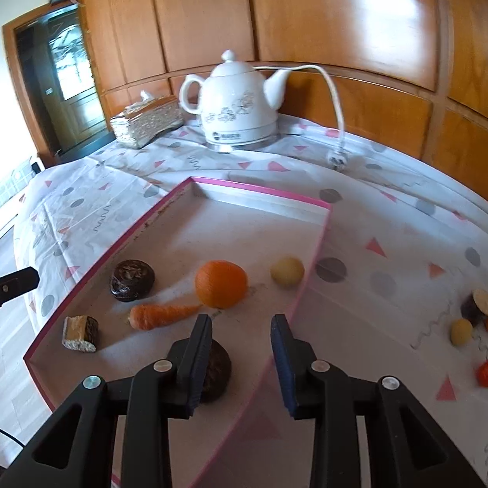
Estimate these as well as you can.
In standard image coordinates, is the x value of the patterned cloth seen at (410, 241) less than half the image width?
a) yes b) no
b) no

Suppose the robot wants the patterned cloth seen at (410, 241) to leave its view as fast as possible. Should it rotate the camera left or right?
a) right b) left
b) left

